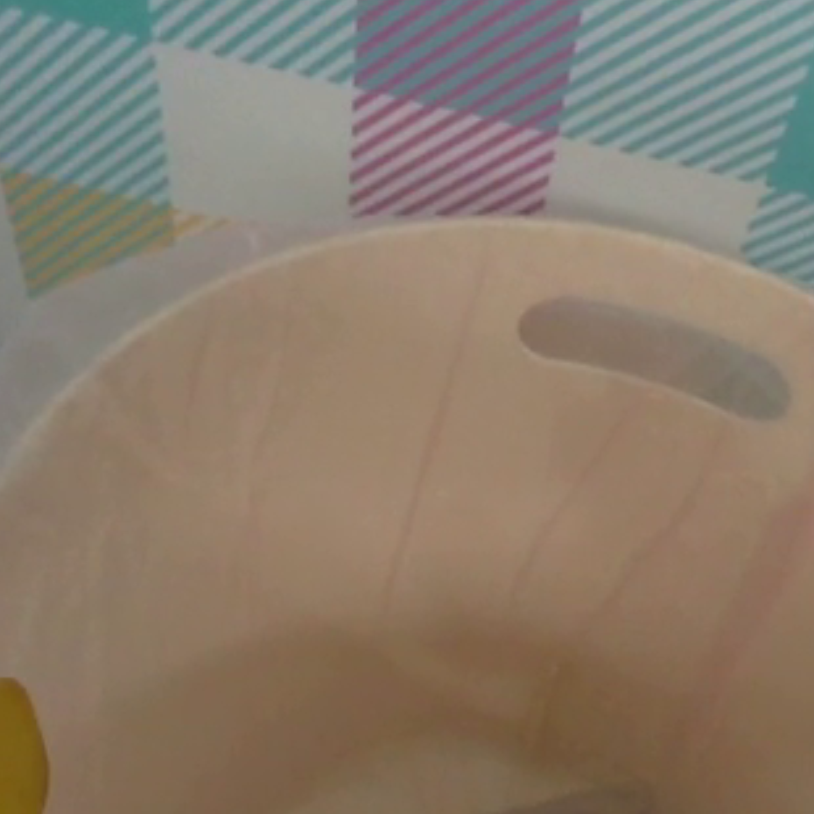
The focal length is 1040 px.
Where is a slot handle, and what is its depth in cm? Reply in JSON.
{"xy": [655, 361], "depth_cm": 33.7}
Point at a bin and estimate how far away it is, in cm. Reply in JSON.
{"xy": [379, 500], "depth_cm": 35.8}
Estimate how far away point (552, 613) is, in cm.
41.5
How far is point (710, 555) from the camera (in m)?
0.371
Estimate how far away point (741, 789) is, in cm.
39.0
